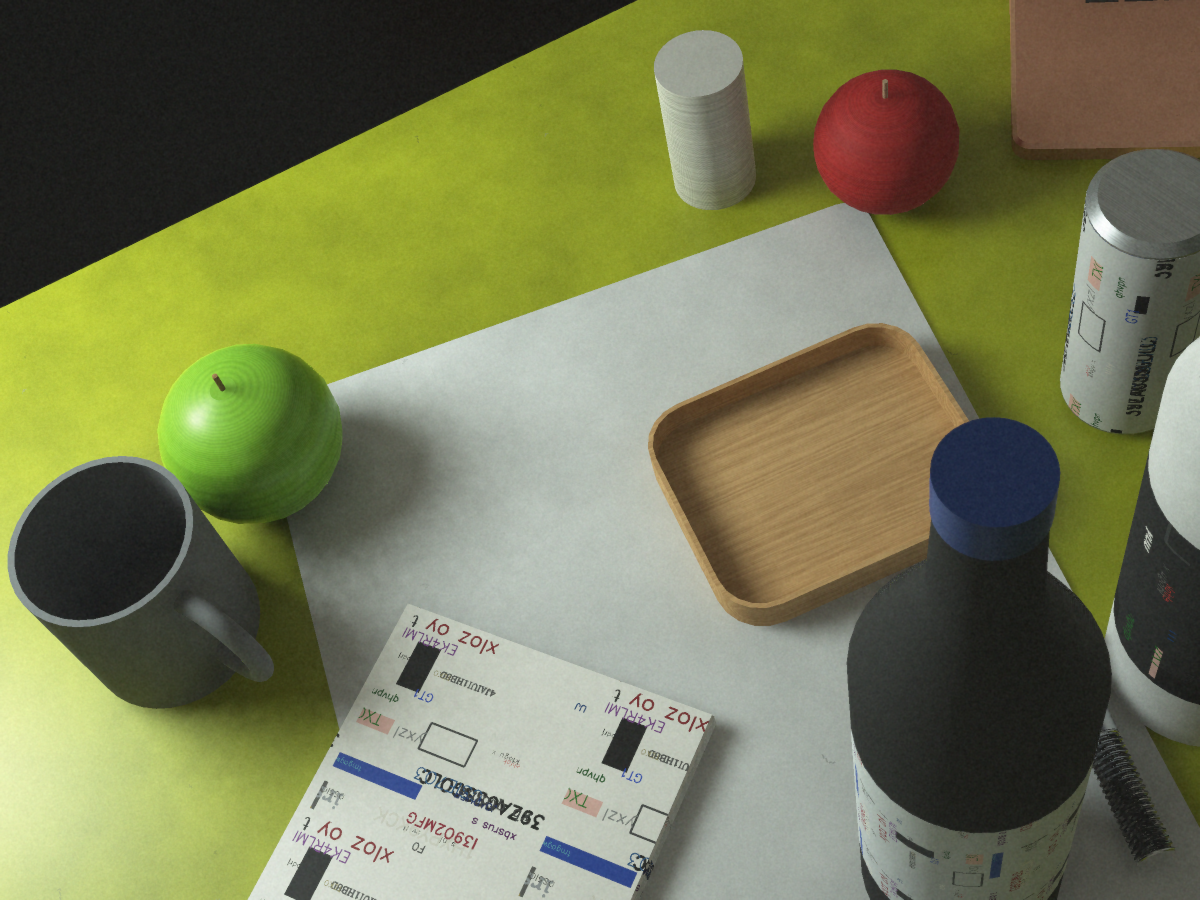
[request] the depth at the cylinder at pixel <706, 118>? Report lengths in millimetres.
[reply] 782 mm
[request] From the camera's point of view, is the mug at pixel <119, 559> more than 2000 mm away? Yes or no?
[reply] no
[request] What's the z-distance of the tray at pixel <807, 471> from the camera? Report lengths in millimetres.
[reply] 749 mm
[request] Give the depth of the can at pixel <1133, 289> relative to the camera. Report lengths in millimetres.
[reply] 648 mm
